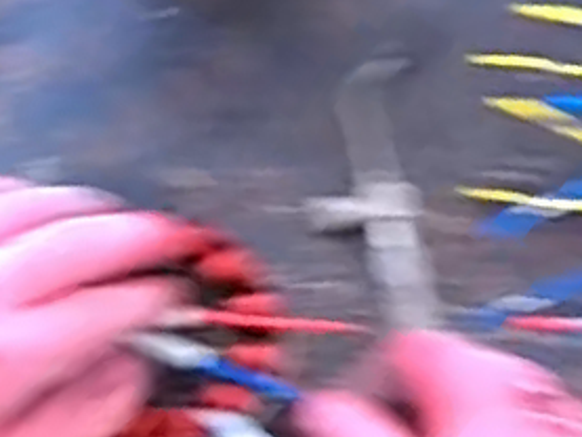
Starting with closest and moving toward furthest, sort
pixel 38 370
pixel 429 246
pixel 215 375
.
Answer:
pixel 38 370
pixel 215 375
pixel 429 246

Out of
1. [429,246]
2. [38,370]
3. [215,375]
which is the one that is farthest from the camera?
[429,246]

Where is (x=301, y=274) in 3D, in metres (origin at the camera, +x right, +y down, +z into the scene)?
(0.004, 0.021, 0.466)

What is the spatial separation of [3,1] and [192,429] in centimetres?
21.5

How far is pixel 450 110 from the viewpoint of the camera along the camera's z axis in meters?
0.496

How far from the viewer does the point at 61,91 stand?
49.0 centimetres

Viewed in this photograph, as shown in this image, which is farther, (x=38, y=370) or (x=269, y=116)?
(x=269, y=116)

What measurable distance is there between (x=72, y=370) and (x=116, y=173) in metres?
0.142

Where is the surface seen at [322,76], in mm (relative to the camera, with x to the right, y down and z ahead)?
(13, -59, 502)

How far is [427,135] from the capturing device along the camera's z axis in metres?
0.491

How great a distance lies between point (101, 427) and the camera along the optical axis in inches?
14.45

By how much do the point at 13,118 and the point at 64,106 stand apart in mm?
22

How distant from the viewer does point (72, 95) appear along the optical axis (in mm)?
491

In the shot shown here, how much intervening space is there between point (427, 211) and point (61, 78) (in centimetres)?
15.7

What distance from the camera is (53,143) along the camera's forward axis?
0.483m

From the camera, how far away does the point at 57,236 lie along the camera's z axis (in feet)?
1.213

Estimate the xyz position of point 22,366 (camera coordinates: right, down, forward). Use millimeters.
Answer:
(-78, 43, 347)

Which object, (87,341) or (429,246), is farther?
(429,246)

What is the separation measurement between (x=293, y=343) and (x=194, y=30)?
0.508 ft

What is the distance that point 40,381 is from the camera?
0.352 metres

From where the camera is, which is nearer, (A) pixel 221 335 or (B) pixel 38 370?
(B) pixel 38 370

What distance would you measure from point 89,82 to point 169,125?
1.51 inches

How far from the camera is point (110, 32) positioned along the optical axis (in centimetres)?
50.4
